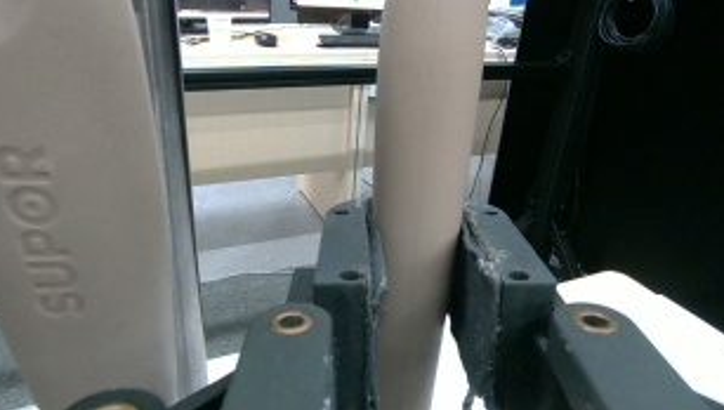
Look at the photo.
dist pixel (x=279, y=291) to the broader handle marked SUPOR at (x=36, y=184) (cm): 175
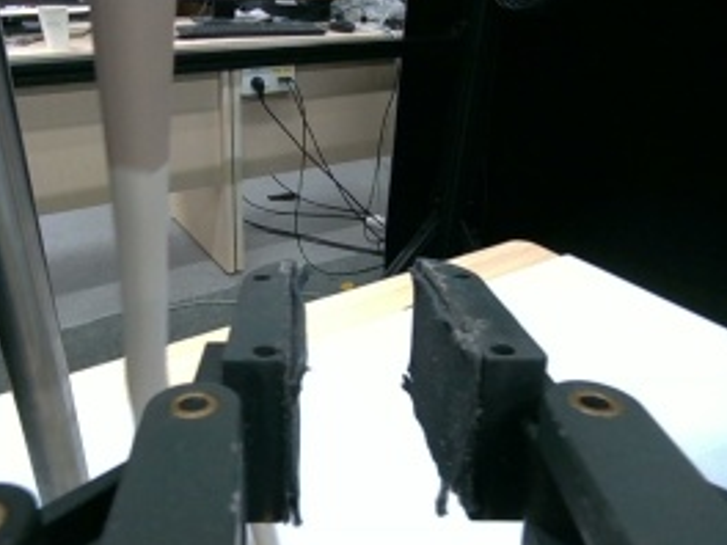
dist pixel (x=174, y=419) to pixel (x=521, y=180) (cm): 155
